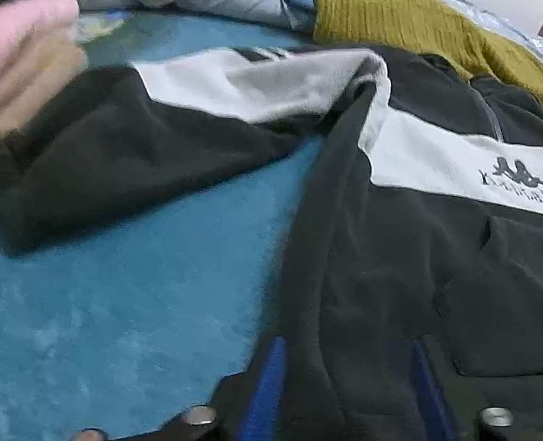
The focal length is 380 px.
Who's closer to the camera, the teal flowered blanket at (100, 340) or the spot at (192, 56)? The teal flowered blanket at (100, 340)
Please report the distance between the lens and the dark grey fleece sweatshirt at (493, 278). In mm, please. About 201 mm
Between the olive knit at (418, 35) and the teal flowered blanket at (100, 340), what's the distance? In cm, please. About 54.7 cm
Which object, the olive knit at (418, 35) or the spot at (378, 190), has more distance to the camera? The olive knit at (418, 35)
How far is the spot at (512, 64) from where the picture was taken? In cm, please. About 51.7 cm
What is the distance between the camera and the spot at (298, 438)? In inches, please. About 5.4 in
